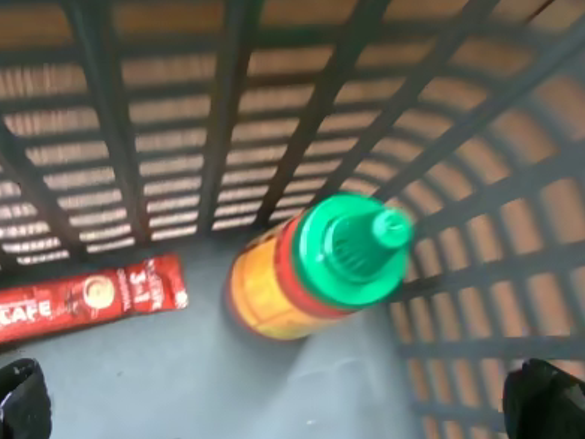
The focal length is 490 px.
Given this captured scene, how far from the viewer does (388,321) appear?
309 millimetres

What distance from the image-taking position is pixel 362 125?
20.2 centimetres

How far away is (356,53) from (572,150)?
0.083 meters

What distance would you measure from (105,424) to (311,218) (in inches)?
7.61

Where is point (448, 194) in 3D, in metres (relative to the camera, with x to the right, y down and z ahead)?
(0.073, -0.012, 0.229)

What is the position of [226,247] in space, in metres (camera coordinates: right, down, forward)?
(-0.042, 0.018, 0.308)

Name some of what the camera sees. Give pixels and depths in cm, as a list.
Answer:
- red Nescafe sachet [29, 315]: 25.3 cm
- green cap [319, 267]: 16.3 cm
- grey basket [507, 122]: 18.1 cm

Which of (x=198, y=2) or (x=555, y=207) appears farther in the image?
(x=555, y=207)

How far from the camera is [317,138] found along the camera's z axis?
20.4 cm

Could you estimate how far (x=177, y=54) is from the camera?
13.0 centimetres

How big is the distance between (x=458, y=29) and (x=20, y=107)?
130 millimetres

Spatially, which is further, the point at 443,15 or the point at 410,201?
the point at 410,201

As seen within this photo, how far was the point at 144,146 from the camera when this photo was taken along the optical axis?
0.176 meters

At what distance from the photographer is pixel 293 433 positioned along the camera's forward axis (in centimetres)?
29.3

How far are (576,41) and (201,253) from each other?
227mm

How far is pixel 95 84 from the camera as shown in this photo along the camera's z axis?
13.4 cm

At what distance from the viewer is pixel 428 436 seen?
0.944ft

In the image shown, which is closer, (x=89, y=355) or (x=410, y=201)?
(x=410, y=201)
